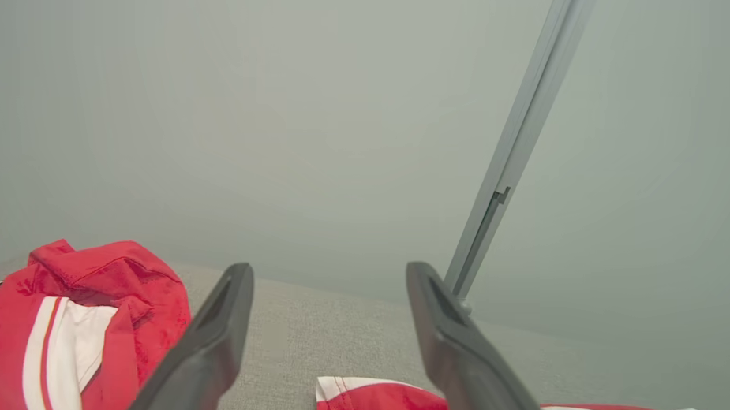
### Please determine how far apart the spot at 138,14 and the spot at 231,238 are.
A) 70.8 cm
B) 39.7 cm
B) 39.7 cm

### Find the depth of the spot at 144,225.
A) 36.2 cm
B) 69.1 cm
B) 69.1 cm

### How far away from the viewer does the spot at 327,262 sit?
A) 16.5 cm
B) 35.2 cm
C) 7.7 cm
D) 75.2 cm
D) 75.2 cm

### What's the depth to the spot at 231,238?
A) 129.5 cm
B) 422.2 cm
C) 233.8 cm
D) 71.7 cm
D) 71.7 cm

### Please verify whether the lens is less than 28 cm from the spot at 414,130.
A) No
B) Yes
A) No

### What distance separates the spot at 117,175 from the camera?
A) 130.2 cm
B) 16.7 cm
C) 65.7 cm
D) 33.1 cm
C) 65.7 cm

